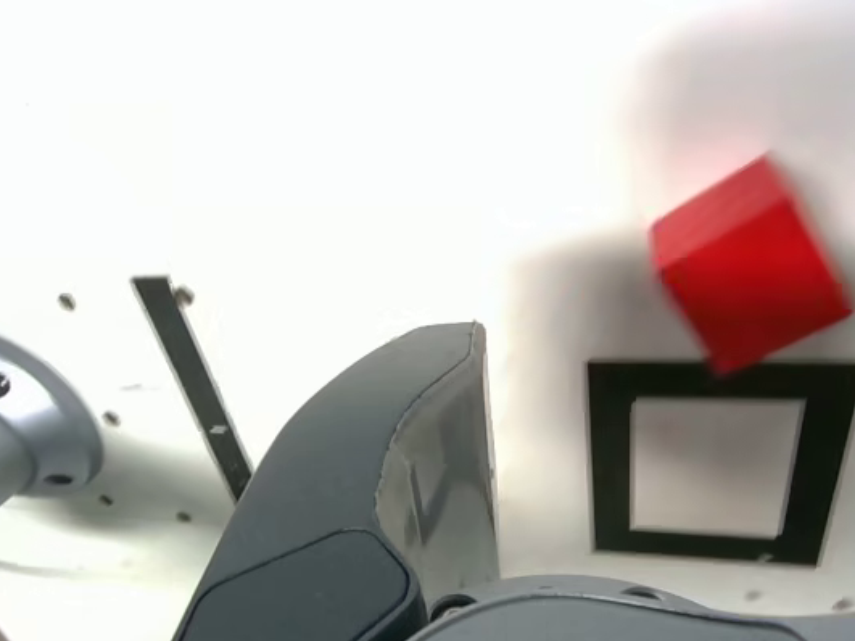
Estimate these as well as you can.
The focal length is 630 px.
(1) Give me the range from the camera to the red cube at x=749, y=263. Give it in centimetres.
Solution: Around 16.6 centimetres.
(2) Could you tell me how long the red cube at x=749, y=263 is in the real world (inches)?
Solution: Around 2.1 inches.
